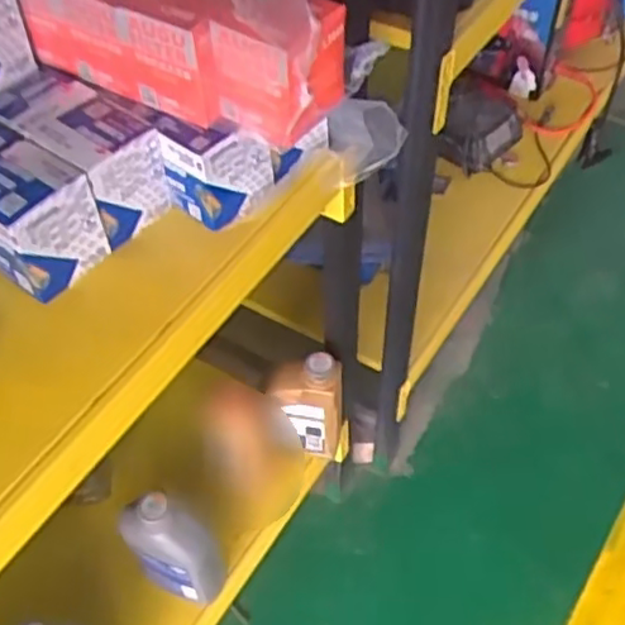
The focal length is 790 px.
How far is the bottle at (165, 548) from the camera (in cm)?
98.3
